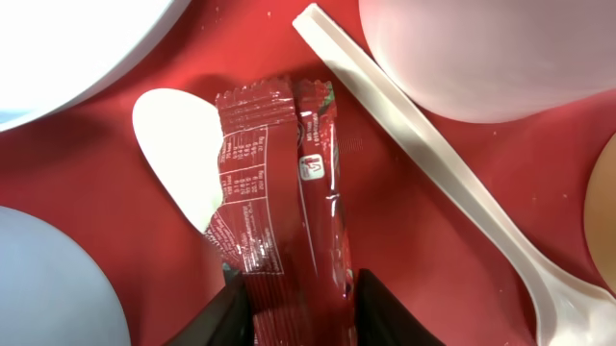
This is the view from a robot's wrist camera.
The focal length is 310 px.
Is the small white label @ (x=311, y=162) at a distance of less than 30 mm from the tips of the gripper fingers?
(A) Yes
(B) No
B

